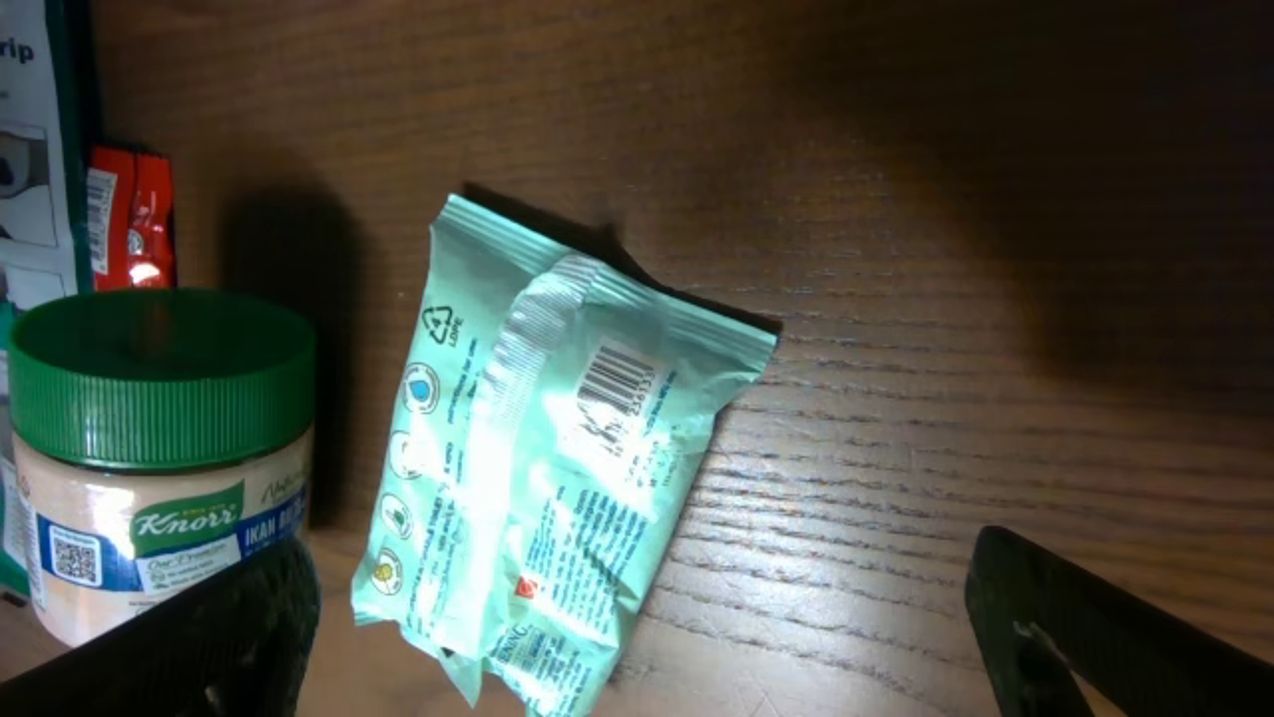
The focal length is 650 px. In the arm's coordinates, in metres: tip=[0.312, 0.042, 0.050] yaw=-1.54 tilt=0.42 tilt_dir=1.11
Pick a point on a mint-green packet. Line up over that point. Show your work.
Mint-green packet: pixel (572, 377)
Spot straight below the gripper: (731, 446)
Error right in the image ≈ -0.031 m
Error up in the image ≈ 0.018 m
Image right, in the arm's axes = (cos(yaw), sin(yaw)) = (cos(-1.54), sin(-1.54)) = (0.031, -1.000)
Image up, in the arm's axes = (-sin(yaw), cos(yaw)) = (1.000, 0.031)
Move = error right × image right + error up × image up = -0.031 × (0.031, -1.000) + 0.018 × (1.000, 0.031) = (0.017, 0.032) m
Target = tip + move = (0.312, 0.042) + (0.017, 0.032) = (0.329, 0.074) m
Distance to move = √(0.017² + 0.032²) = 0.036 m
Lined up before the move (within 0.02 m)? 0.036 ≥ 0.02, so no
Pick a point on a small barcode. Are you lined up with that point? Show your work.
Small barcode: pixel (618, 381)
Spot straight below the gripper: (731, 446)
Error right in the image ≈ -0.021 m
Error up in the image ≈ 0.018 m
Image right, in the arm's axes = (cos(yaw), sin(yaw)) = (cos(-1.54), sin(-1.54)) = (0.031, -1.000)
Image up, in the arm's axes = (-sin(yaw), cos(yaw)) = (1.000, 0.031)
Move = error right × image right + error up × image up = -0.021 × (0.031, -1.000) + 0.018 × (1.000, 0.031) = (0.017, 0.022) m
Target = tip + move = (0.312, 0.042) + (0.017, 0.022) = (0.329, 0.064) m
Distance to move = √(0.017² + 0.022²) = 0.028 m
Lined up (within 0.02 m)? 0.028 ≥ 0.02, so no
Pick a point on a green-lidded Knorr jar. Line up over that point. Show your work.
Green-lidded Knorr jar: pixel (162, 377)
Spot straight below the gripper: (731, 446)
Error right in the image ≈ -0.120 m
Error up in the image ≈ 0.017 m
Image right, in the arm's axes = (cos(yaw), sin(yaw)) = (cos(-1.54), sin(-1.54)) = (0.031, -1.000)
Image up, in the arm's axes = (-sin(yaw), cos(yaw)) = (1.000, 0.031)
Move = error right × image right + error up × image up = -0.120 × (0.031, -1.000) + 0.017 × (1.000, 0.031) = (0.013, 0.121) m
Target = tip + move = (0.312, 0.042) + (0.013, 0.121) = (0.325, 0.163) m
Distance to move = √(0.013² + 0.121²) = 0.122 m
Lined up before the move (within 0.02 m)? 0.122 ≥ 0.02, so no
